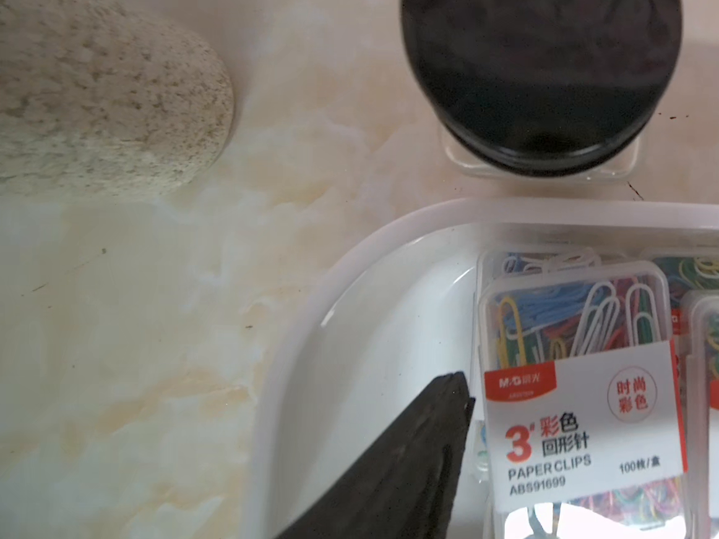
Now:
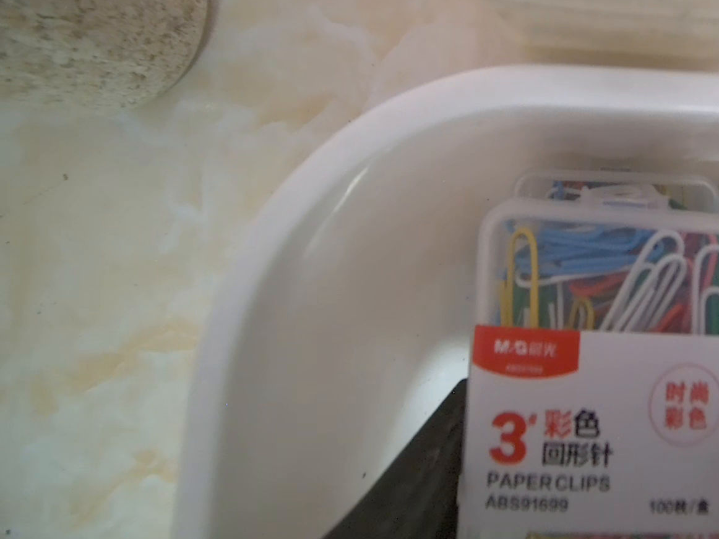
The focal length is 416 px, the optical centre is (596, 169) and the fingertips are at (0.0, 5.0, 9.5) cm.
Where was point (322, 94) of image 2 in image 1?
[324, 180]
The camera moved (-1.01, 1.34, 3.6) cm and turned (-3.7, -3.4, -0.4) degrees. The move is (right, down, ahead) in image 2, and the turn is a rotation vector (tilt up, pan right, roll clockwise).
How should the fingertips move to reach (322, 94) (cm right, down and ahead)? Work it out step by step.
Same point in image 1: (324, 180)
Lens distortion: small, but non-square pixels can throw off triangulation
Estimated depth: about 11.9 cm
Right of the camera: about -7.9 cm
Down from the camera: about -2.0 cm
From the fingertips = (right, down, depth) - fingertips = (-7.9, -2.0, 11.9) - (0.0, 5.0, 9.5) = (-7.9, -7.0, 2.4) cm
Is that point where the fingertips would close? no
